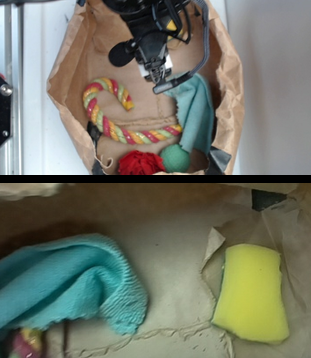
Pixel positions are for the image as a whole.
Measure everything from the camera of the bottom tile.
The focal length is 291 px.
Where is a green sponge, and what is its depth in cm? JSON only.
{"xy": [252, 294], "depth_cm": 17.0}
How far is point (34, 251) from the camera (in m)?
0.172
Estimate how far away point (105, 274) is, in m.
0.184
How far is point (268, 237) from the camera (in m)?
0.204
